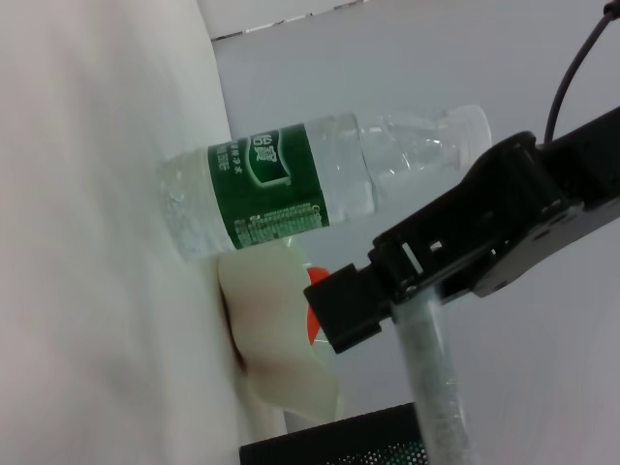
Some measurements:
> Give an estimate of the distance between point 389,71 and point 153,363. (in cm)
64.0 cm
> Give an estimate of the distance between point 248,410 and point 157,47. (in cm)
25.5 cm
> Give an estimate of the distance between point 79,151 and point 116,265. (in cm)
4.2 cm
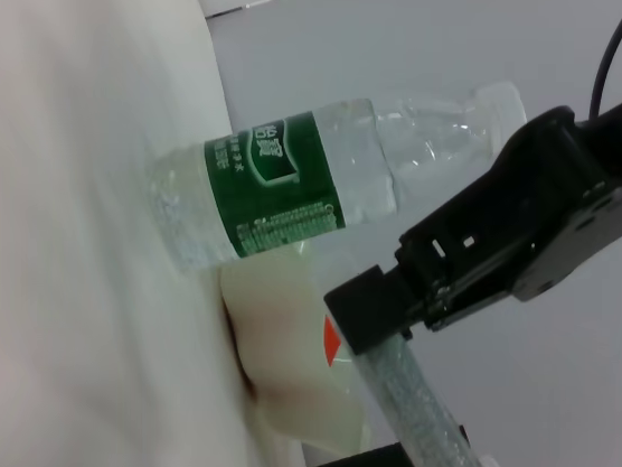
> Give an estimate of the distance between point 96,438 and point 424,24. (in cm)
71.0 cm
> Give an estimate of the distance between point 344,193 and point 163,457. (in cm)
13.8 cm
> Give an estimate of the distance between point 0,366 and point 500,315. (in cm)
53.7 cm
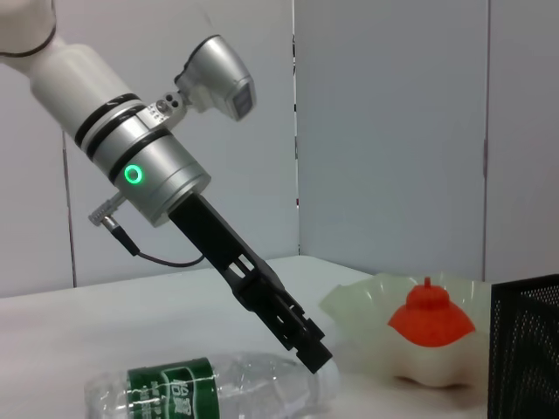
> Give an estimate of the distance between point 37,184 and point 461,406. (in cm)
65.4 cm
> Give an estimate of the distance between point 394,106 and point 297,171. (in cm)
26.7 cm
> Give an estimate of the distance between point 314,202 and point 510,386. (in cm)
63.1 cm
